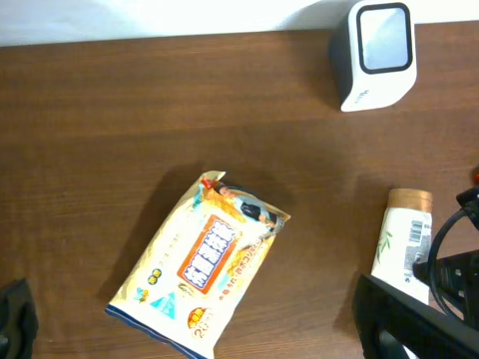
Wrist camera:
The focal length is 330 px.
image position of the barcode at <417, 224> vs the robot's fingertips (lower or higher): Higher.
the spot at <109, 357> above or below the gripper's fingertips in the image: Below.
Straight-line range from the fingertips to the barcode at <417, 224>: 405 mm.
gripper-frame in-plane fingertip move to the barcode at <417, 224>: 272 mm to the right / 151 mm down.
